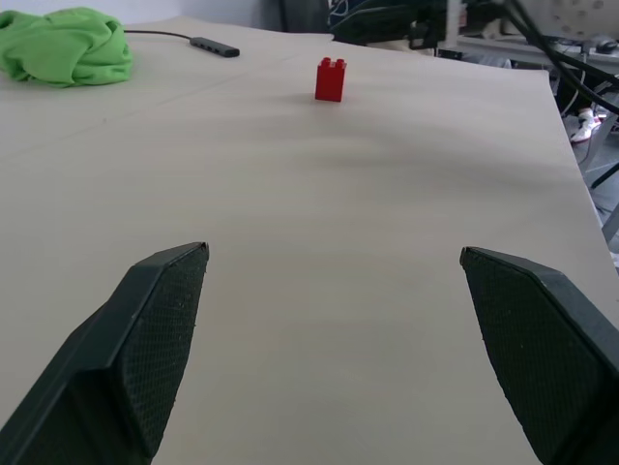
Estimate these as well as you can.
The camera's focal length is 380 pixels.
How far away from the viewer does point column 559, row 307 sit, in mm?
66 millimeters.

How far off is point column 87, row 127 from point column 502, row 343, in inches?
15.0 inches.

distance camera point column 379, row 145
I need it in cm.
34.3 centimeters.

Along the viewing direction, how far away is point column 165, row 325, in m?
0.072 meters.

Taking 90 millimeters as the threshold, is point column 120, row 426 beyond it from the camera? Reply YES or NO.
NO.

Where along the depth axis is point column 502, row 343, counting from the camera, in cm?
8.2 centimeters.

